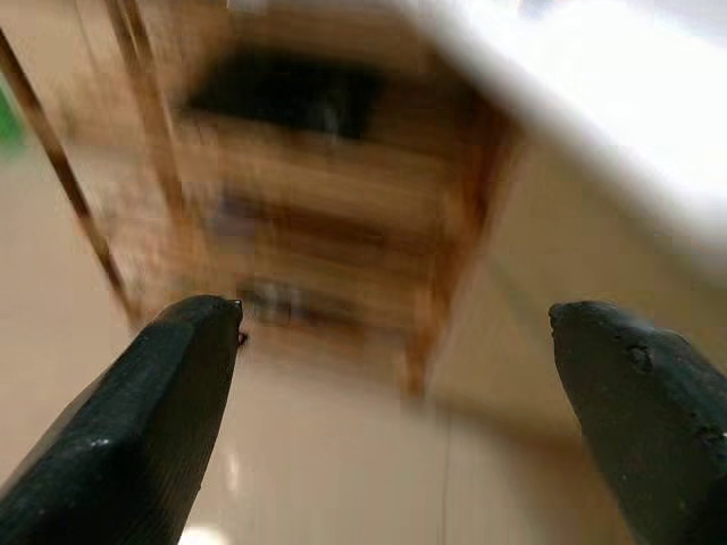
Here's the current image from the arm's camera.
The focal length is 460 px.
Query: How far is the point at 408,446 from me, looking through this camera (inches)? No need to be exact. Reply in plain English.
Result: In this image, the depth of the point at 408,446 is roughly 34 inches.
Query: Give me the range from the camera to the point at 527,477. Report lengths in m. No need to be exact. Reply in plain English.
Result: Seen from the camera, the point at 527,477 lies at a depth of 0.85 meters.
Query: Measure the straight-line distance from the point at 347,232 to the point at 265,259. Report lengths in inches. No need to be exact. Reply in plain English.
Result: The distance from the point at 347,232 to the point at 265,259 is 7 inches.
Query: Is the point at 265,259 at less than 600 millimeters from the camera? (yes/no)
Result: no
